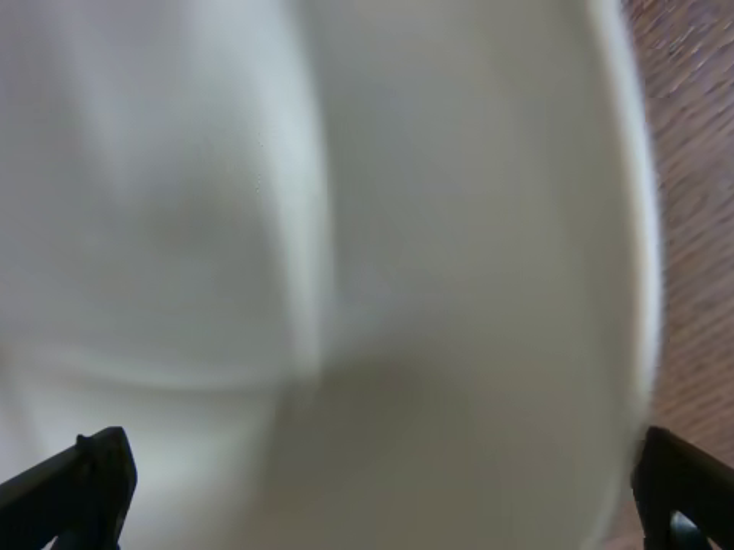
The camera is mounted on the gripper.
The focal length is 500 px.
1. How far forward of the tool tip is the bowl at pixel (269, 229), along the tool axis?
2.6 centimeters
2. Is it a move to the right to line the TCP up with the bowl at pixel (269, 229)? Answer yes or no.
no
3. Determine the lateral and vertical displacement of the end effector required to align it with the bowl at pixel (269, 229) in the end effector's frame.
left by 2.1 centimeters and up by 3.6 centimeters
